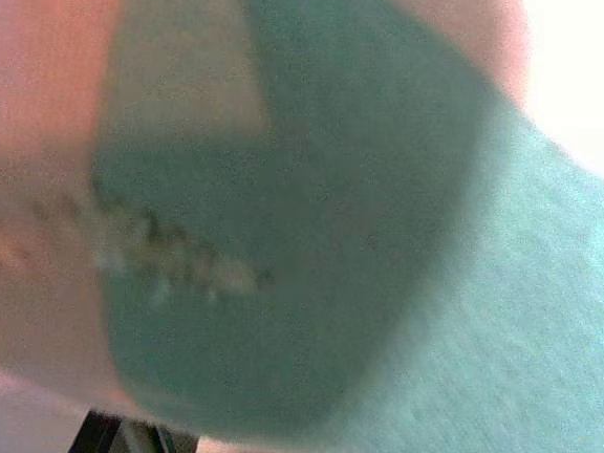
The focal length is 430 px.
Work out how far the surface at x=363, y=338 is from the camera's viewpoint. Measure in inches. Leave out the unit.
2.9
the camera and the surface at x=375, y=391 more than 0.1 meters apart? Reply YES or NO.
NO
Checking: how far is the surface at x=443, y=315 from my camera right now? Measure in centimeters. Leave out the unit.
7.3
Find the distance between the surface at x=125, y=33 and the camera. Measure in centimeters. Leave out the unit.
6.8
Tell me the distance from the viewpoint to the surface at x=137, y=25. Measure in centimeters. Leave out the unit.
6.8
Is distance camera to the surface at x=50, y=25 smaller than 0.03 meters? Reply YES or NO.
NO
